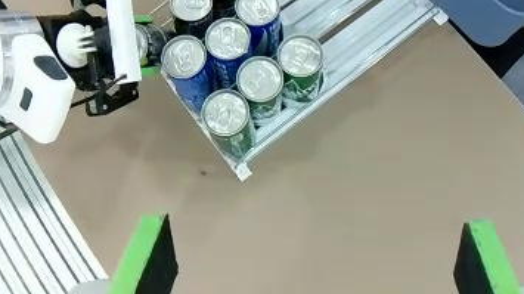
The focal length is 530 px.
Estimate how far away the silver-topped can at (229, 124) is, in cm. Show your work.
True size ≈ 4.9 cm
Endpoints: (209, 135), (250, 114)
Size in the image = √((250 - 209)² + (135 - 114)²) = 46 px
Depth = focal length · true size / size in the image = 530 · 4.9 / 46 = 56.5 cm
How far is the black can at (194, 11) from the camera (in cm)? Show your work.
True size ≈ 5.0 cm
Endpoints: (170, 11), (211, 11)
Size in the image = 211 - 170 = 41 px
Depth = focal length · true size / size in the image = 530 · 5.0 / 41 = 64.6 cm
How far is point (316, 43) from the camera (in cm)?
59.3
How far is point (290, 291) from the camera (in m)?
0.640
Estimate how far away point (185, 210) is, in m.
0.668
